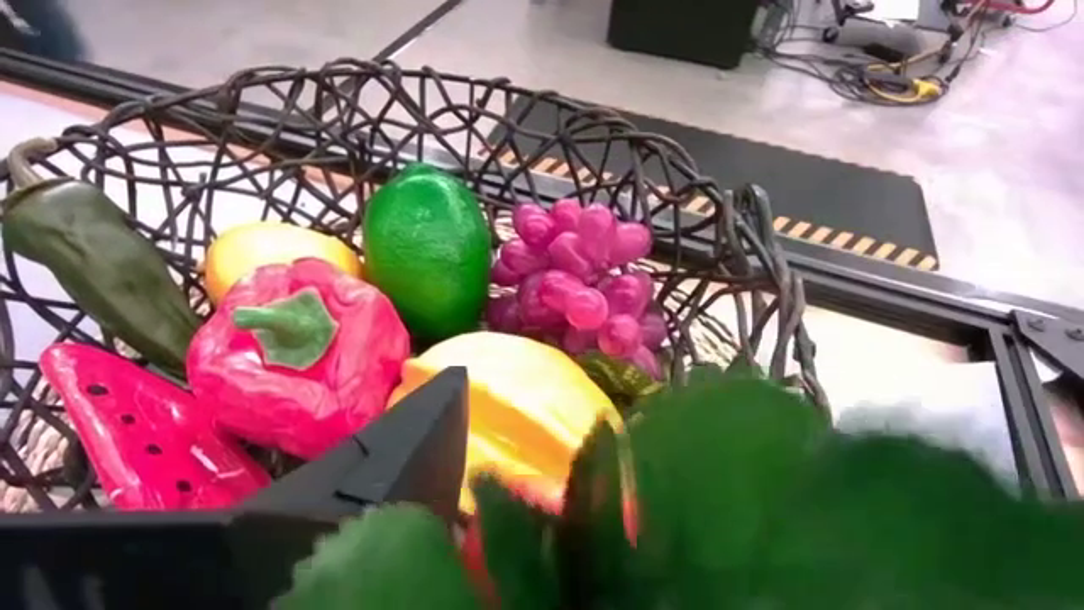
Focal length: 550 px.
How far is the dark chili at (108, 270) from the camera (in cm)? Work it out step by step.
True span ≈ 3.4 cm
Edge pixels: (80, 306), (139, 234)
Span in pixels = √((139 − 80)² + (306 − 234)²) = 93 px
Depth = focal length × true span / span in pixels = 550 × 3.4 / 93 = 20.1 cm
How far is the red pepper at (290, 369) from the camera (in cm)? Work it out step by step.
True span ≈ 6.7 cm
Edge pixels: (251, 441), (344, 273)
Span in pixels = √((344 − 251)² + (441 − 273)²) = 192 px
Depth = focal length × true span / span in pixels = 550 × 6.7 / 192 = 19.2 cm
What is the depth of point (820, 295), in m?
0.347
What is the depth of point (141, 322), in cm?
21.6
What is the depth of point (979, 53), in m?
2.687
